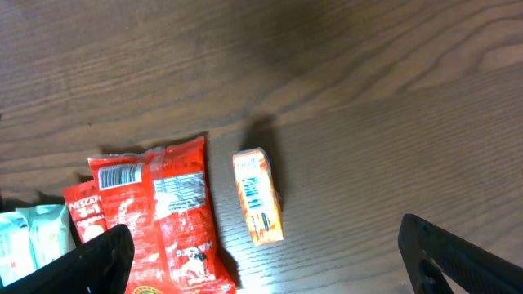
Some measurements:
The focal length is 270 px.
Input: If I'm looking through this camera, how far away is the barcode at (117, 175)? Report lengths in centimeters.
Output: 23.7
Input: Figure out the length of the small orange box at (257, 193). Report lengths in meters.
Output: 0.077
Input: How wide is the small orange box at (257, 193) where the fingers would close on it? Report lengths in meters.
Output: 0.028
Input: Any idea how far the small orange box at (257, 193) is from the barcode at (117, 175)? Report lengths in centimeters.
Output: 12.9
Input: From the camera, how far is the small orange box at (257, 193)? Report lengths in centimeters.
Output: 20.8
